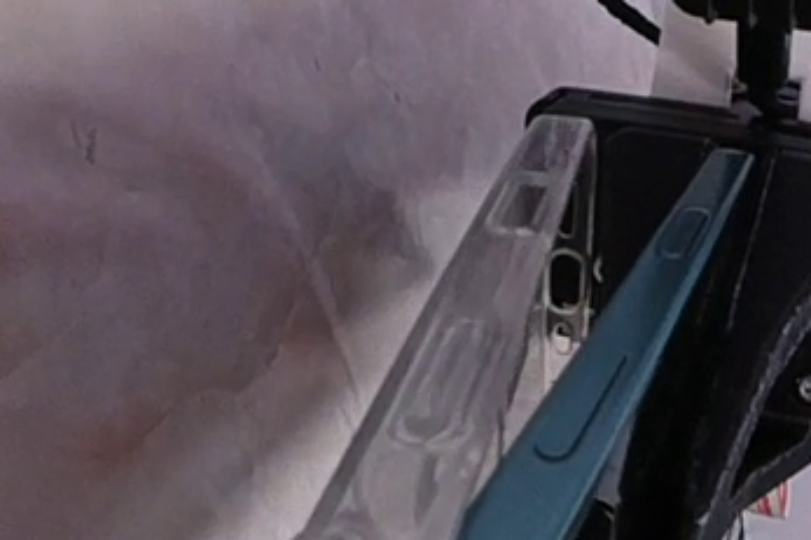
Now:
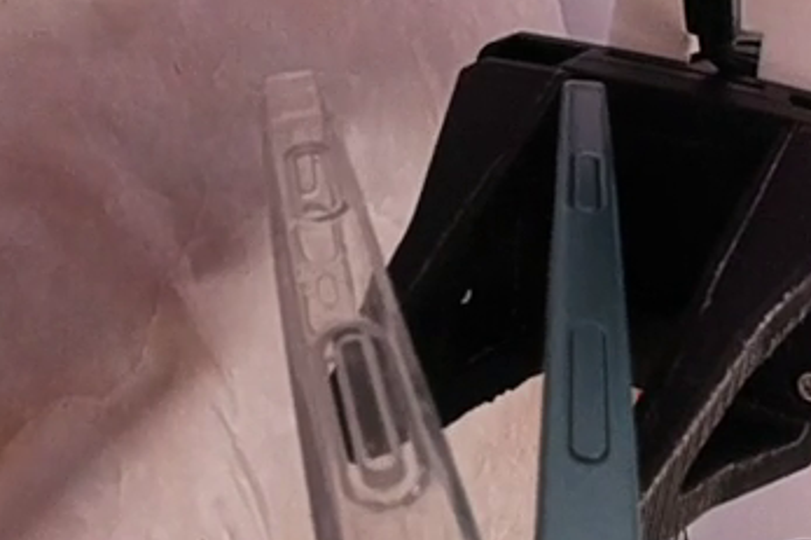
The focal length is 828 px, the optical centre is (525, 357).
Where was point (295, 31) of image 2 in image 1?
[423, 32]
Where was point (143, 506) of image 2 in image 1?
[272, 502]
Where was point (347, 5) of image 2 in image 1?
[468, 9]
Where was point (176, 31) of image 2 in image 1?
[316, 26]
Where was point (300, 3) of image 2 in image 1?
[427, 4]
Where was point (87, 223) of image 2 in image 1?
[230, 215]
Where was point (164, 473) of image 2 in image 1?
[293, 470]
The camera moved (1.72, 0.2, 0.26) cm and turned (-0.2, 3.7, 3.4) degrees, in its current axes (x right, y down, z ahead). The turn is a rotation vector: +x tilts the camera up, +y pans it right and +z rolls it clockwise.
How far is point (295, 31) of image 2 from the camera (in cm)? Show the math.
In image 1: (423, 32)
Lens distortion: too large to triangulate
Depth by eye ≈ 22.7 cm
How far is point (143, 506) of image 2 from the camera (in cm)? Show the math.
In image 1: (272, 502)
Lens distortion: too large to triangulate
Depth by eye ≈ 14.8 cm
